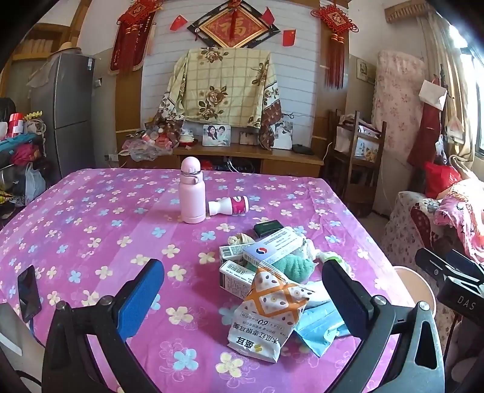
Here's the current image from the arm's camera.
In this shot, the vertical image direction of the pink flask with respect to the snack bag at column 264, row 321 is up.
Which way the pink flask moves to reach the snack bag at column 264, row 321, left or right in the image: right.
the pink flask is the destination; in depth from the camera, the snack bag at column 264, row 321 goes farther
